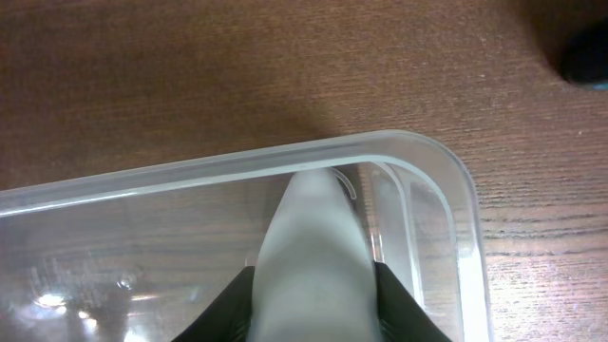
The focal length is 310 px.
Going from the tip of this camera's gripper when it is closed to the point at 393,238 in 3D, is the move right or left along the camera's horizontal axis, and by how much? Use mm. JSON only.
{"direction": "right", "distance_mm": 51}

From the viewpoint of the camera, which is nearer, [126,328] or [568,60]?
[568,60]

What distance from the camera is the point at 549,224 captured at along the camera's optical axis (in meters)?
0.17

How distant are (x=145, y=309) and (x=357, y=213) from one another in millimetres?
143

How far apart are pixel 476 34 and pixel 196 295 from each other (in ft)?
0.70

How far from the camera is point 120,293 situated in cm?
18.9

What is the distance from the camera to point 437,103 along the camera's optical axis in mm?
163

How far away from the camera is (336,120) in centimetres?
16.6

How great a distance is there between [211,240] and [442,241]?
131 mm

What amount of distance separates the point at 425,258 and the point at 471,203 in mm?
40

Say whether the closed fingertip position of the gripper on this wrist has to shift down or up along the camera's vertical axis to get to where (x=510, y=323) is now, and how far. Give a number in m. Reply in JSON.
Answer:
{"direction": "down", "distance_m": 0.056}

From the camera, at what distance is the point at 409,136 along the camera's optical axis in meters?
0.16

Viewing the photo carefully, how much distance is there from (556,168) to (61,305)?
0.991 ft

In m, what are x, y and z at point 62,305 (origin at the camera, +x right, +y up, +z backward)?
(-0.150, -0.085, -0.191)

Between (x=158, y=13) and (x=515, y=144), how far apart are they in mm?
203

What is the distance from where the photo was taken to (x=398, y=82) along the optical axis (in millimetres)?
162

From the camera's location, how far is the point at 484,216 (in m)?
0.17

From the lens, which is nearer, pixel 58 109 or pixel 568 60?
pixel 568 60

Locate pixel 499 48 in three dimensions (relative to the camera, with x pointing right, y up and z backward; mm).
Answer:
(102, 62, -157)

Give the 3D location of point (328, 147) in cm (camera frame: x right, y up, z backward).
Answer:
(1.5, 1.2, -16.7)

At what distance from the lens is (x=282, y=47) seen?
0.532ft

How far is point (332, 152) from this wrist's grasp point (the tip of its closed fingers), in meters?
0.08

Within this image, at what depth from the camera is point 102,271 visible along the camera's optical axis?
18.7 centimetres

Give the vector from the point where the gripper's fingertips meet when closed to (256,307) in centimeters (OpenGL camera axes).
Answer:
(-1.1, 0.1, 1.8)
